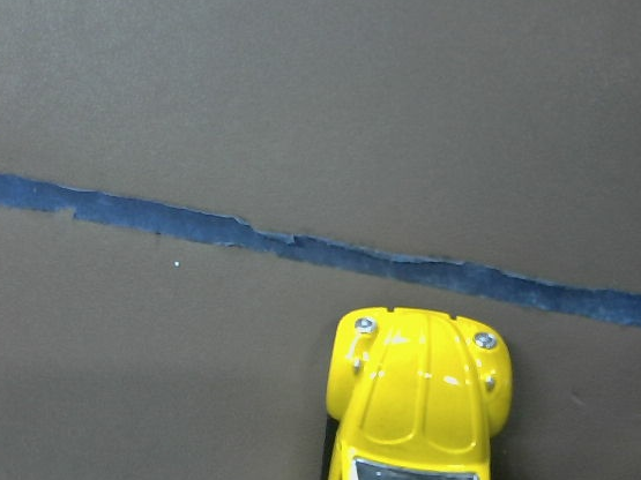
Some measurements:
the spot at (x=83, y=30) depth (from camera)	6.5in.
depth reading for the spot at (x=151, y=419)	6.5in.
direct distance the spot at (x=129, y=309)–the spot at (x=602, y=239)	5.6in.
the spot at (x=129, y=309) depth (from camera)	6.5in.
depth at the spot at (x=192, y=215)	6.4in.
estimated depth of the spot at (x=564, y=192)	6.1in.
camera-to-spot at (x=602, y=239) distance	6.0in.
